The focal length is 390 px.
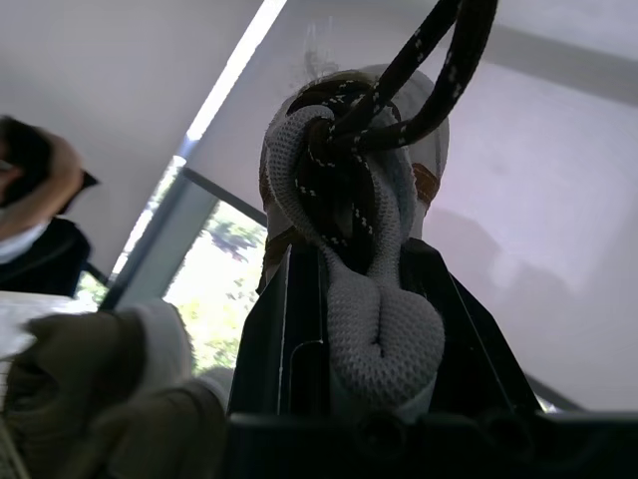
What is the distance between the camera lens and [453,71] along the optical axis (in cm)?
5.8

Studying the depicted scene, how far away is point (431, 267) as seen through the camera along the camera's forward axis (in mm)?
76

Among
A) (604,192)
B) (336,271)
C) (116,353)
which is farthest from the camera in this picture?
(604,192)

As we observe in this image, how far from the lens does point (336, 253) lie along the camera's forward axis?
7.8 centimetres

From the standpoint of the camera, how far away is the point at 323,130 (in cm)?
7.7

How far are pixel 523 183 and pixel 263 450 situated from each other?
950mm

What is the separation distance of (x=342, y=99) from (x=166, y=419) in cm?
22.2

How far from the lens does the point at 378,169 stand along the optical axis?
0.08 metres

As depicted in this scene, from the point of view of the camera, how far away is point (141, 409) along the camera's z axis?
23.0 centimetres

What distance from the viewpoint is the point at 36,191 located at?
827 millimetres

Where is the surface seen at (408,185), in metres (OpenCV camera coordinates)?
(0.018, -0.011, 0.081)

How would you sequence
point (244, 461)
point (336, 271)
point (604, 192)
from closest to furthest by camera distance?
point (244, 461) → point (336, 271) → point (604, 192)

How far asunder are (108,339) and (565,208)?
2.918 feet

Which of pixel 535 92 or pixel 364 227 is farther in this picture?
pixel 535 92

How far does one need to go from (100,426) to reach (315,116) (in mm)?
235

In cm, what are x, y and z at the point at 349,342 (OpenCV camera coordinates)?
(0.4, 1.6, 6.2)

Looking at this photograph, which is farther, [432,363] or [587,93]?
[587,93]

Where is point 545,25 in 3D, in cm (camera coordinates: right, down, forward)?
(50.6, -48.2, 87.0)

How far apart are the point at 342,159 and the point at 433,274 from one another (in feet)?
0.09

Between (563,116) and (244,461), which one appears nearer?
(244,461)

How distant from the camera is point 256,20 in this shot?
1.16 metres

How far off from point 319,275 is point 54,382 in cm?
28.6

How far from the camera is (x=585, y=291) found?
2.646ft
